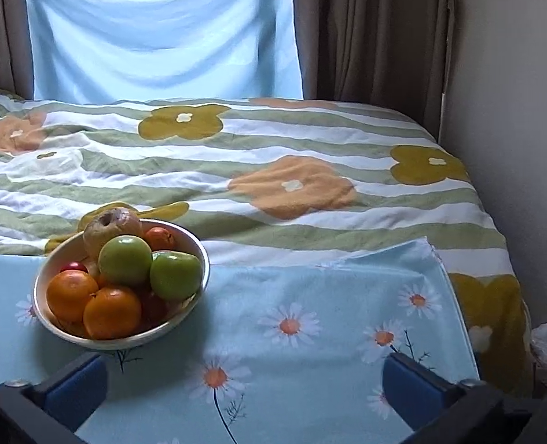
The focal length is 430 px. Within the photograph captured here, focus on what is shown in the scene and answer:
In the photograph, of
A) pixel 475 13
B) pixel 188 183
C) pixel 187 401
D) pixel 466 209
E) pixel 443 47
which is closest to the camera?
pixel 187 401

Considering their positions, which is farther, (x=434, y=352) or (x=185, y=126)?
(x=185, y=126)

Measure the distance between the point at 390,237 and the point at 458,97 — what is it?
79.9 centimetres

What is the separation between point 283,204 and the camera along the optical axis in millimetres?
923

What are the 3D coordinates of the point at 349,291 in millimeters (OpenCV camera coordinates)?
(86, 77, 478)

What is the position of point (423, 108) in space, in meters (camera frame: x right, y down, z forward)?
(0.570, -0.434, 1.533)

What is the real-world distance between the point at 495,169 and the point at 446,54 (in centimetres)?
49.7

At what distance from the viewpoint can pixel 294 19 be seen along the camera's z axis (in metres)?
1.442

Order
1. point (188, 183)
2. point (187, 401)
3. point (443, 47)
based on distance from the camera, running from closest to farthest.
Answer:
point (187, 401) → point (188, 183) → point (443, 47)

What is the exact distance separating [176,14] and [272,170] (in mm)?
900

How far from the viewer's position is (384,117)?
1.399m

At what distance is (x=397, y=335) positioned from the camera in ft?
1.397

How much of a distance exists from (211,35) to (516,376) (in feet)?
4.972

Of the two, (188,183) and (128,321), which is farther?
(188,183)

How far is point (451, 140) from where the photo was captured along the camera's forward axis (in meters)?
1.424

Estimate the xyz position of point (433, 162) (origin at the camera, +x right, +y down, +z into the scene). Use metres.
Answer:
(0.429, -0.162, 1.095)

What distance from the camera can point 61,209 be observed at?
36.51 inches

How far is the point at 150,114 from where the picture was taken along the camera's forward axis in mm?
1293

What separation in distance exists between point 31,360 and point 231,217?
0.536 metres

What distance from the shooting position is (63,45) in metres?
1.542

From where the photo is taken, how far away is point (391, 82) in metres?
1.512

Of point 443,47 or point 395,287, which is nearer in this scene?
point 395,287

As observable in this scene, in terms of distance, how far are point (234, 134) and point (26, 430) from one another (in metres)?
1.162
